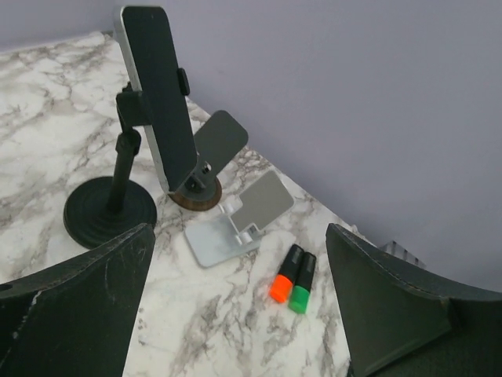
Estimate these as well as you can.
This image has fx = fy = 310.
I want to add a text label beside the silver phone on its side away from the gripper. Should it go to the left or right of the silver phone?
Left

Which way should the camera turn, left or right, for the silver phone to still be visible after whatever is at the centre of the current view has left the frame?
Left

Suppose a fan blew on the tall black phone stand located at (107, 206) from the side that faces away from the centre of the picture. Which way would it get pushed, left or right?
Right

